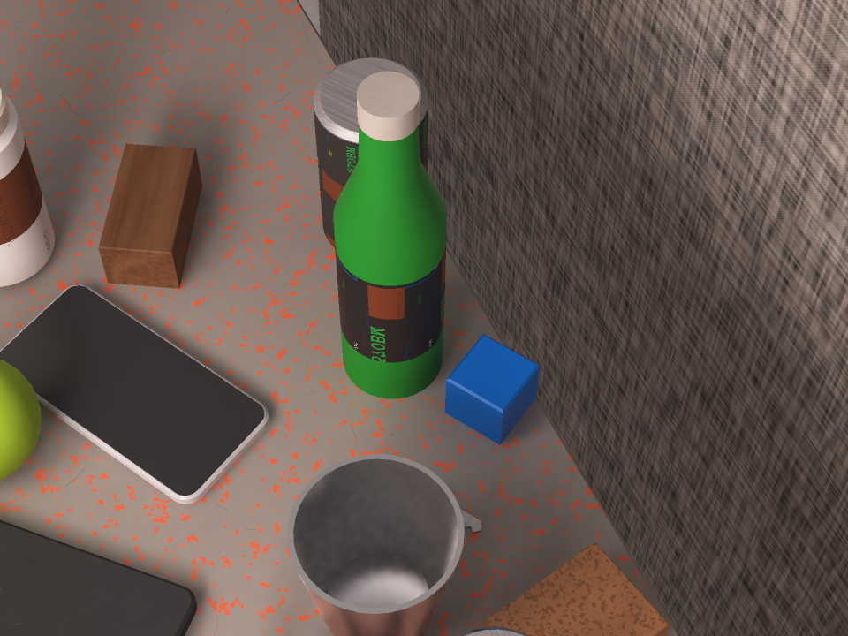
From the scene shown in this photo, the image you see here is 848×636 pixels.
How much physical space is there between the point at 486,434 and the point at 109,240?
0.835 ft

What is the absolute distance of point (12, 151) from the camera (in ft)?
2.90

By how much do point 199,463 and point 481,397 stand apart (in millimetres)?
165

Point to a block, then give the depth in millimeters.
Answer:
(151,216), 948 millimeters

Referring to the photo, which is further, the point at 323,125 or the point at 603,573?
the point at 323,125

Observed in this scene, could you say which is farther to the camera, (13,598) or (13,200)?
(13,200)

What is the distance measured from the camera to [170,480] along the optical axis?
87.9cm

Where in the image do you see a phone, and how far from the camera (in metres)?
(135,393), 0.911 metres

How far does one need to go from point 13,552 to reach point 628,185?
0.68 metres

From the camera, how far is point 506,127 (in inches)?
61.91

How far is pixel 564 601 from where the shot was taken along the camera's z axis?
2.694 ft

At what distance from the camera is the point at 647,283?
4.529 ft

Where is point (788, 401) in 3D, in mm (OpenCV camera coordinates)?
(282, 65, 1208)

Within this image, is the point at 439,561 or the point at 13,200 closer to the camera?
the point at 439,561

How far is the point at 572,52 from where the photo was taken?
1.35m

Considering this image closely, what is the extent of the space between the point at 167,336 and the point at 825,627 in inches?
25.59

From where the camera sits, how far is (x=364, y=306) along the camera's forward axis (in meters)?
0.85

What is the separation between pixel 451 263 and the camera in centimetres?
97.6

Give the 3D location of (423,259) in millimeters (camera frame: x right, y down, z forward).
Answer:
(0, -31, 815)
